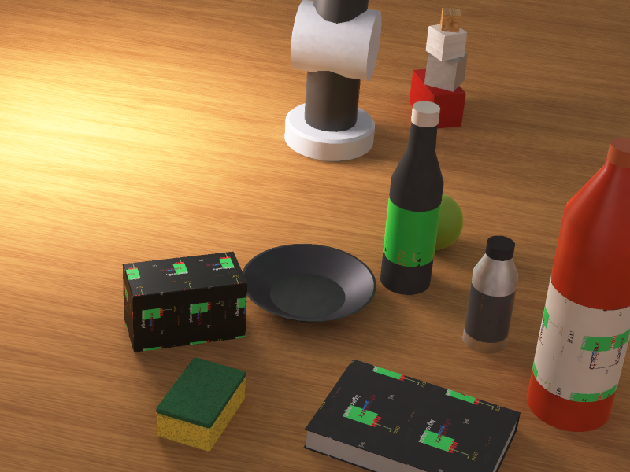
[request] Can you estimate how far the sponge near column 201, row 403 is from the plate near column 309, row 282?
[reply] 0.9 ft
[request] checking depth order, the block near column 446, row 43 or the bottle near column 413, row 208 nearer the camera?
[reply] the bottle
[request] Give the depth of the sponge near column 201, row 403 relative to the camera.
[reply] 4.0 ft
[request] Along the optical axis, what's the offset from the spot at column 584, row 435 to the spot at column 551, row 149?
[reply] 1.7 ft
[request] So how far is the block near column 446, row 43 from the bottle near column 413, row 208?
[reply] 1.5 ft
